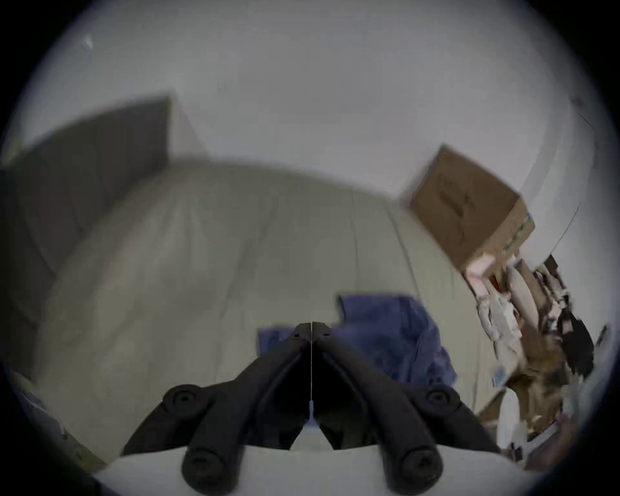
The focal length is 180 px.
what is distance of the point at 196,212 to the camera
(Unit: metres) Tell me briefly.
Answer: The distance from the camera to the point at 196,212 is 0.475 metres.
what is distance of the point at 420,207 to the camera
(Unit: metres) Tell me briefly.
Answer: The distance from the camera to the point at 420,207 is 1.034 metres.
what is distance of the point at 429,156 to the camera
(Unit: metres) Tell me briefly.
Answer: The distance from the camera to the point at 429,156 is 0.891 metres.
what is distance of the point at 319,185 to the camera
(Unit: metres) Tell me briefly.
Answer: The distance from the camera to the point at 319,185 is 0.852 metres.
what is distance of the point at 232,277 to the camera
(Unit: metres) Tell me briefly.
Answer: The distance from the camera to the point at 232,277 is 0.363 metres.
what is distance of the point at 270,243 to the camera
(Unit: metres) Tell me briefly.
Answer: The distance from the camera to the point at 270,243 is 0.468 metres.
